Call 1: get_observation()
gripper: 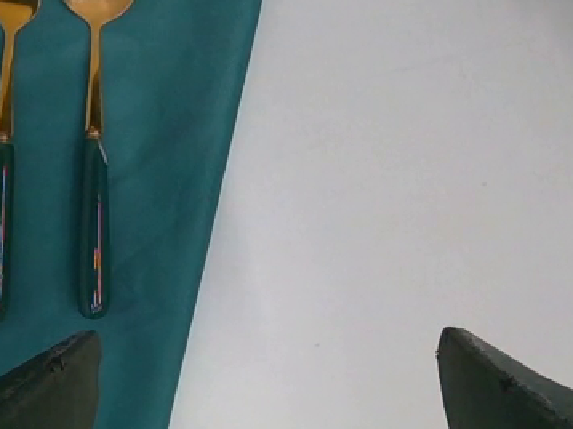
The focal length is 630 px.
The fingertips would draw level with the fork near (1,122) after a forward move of 6 inches.
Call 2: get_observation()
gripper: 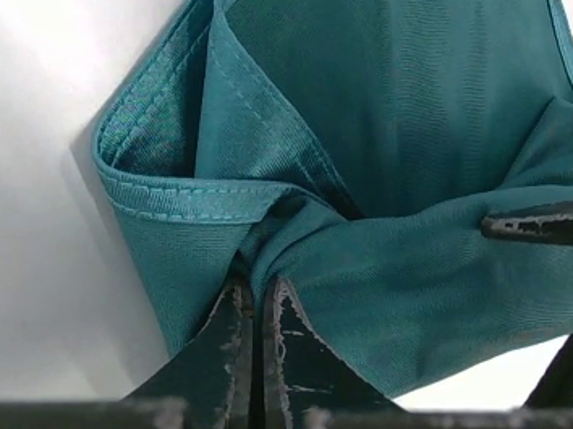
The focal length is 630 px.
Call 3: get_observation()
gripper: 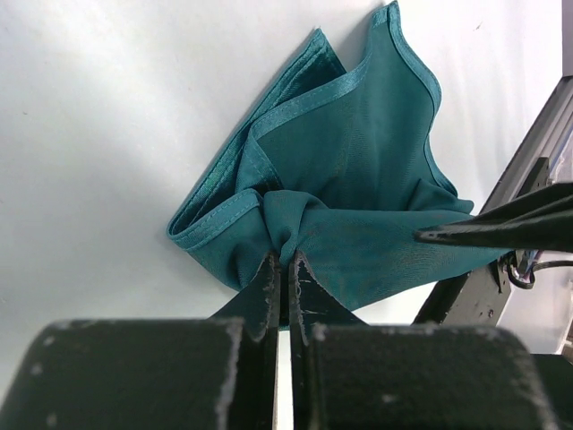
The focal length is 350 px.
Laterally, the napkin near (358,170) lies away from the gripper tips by 2 inches to the right.
